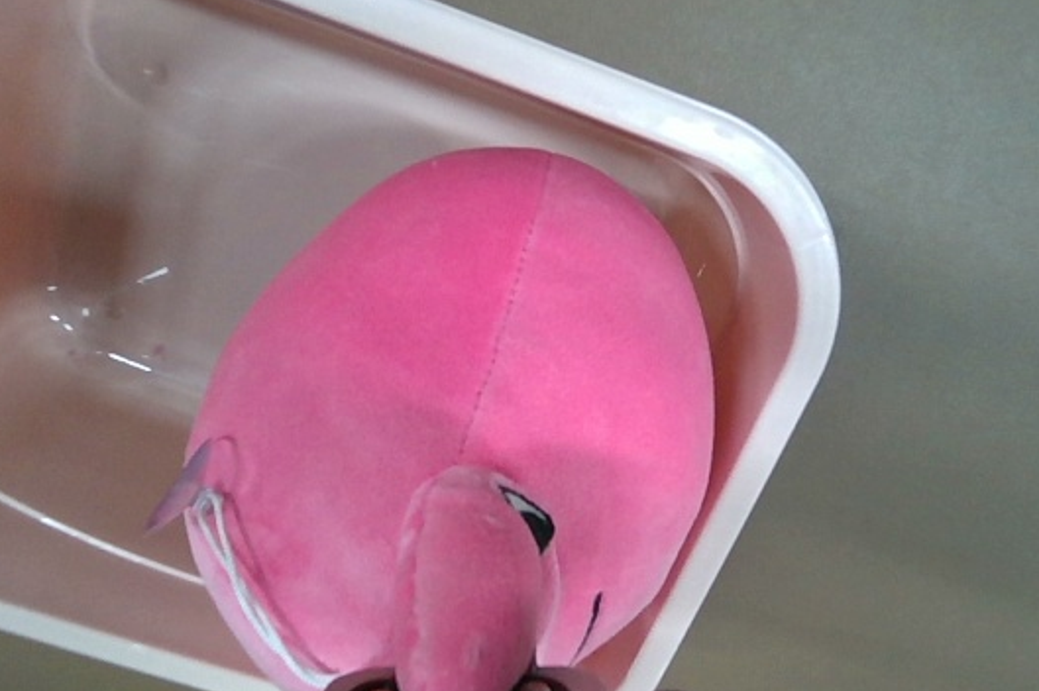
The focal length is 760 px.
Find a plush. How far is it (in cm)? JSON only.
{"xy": [444, 481], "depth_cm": 15.2}
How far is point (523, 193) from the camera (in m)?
0.20
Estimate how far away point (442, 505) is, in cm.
14.3
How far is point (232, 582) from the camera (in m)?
0.16
